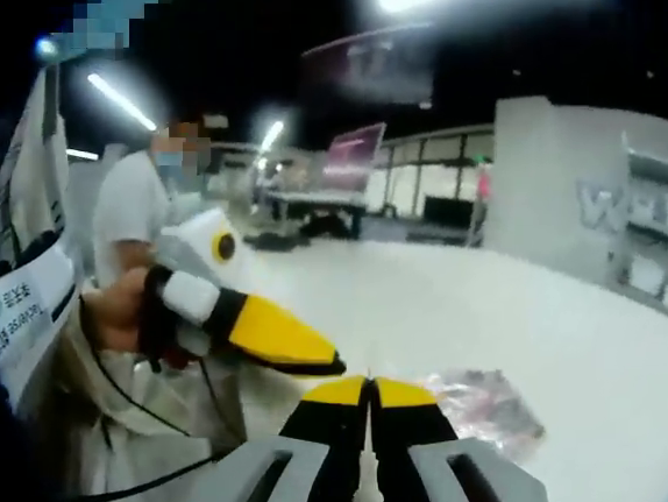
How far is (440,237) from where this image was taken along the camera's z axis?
8.449 ft

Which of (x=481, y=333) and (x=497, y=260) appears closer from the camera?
(x=481, y=333)

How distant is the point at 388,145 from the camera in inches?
187.65

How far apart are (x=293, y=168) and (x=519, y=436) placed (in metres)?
5.014

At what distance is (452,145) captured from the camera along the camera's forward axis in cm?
345.4

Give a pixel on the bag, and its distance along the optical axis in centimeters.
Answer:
[482, 403], 10.6 centimeters

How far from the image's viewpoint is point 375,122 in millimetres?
726

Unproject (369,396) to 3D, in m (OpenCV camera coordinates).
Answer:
(0.015, 0.067, 0.099)

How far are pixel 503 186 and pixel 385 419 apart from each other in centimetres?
309.6

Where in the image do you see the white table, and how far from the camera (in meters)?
(533, 312), 0.314 meters

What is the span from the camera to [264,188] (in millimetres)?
4703

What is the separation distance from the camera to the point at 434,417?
0.215 ft

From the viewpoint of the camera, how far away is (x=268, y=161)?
466.1cm

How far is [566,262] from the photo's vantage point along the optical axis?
1600mm

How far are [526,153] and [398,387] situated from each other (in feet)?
10.124

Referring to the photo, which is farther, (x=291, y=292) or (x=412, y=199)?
(x=412, y=199)

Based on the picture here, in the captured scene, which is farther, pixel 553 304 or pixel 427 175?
pixel 427 175

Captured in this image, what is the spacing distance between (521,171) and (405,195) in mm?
2449

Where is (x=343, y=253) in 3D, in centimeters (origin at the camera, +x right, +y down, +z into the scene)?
(2.4, 0.6, 60.6)
